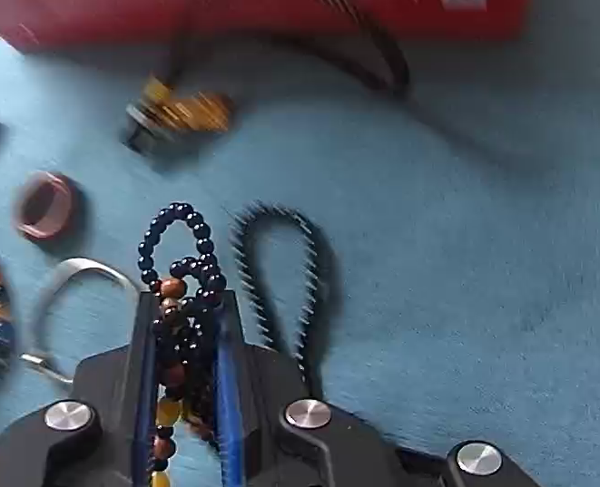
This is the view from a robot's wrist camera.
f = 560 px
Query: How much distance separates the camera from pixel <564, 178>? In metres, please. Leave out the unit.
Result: 0.162
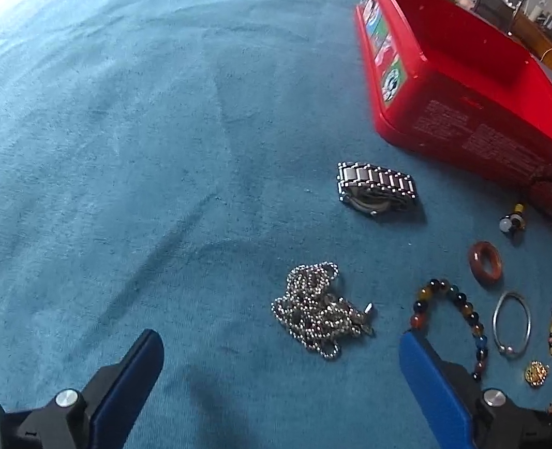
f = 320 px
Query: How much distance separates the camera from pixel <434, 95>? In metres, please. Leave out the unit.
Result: 0.176
